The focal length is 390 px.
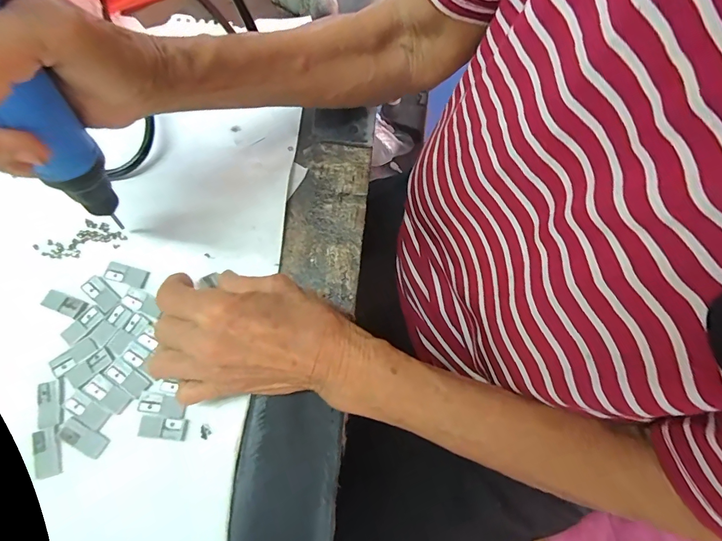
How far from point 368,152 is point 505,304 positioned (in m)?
0.17

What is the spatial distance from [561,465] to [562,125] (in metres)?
0.18

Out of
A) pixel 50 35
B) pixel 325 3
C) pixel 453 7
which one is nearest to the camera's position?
pixel 50 35

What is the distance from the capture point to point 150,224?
0.934ft

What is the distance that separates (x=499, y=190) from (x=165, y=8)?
359mm

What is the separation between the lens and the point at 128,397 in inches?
9.67

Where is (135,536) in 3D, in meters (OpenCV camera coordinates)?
(-0.130, 0.152, 0.224)

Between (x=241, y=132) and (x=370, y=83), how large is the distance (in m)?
0.11

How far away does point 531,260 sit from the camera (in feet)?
0.69

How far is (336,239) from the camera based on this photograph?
0.29 m

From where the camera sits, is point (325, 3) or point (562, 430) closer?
point (562, 430)

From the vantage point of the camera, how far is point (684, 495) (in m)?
0.19

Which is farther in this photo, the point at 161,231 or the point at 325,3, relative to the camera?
the point at 325,3

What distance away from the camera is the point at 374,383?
0.21 meters

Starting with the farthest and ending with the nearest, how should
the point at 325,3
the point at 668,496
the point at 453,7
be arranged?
the point at 325,3
the point at 453,7
the point at 668,496

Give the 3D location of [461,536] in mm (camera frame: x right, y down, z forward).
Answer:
(87, 231, 339)

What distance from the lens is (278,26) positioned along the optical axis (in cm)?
36.0

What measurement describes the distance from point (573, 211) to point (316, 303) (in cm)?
13.8

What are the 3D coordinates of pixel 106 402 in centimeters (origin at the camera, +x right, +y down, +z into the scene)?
(-15.9, 8.3, 24.4)

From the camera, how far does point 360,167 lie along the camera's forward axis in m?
0.31

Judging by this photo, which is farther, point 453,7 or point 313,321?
point 453,7

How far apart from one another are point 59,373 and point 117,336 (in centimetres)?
4.0

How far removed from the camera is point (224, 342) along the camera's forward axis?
0.20 meters
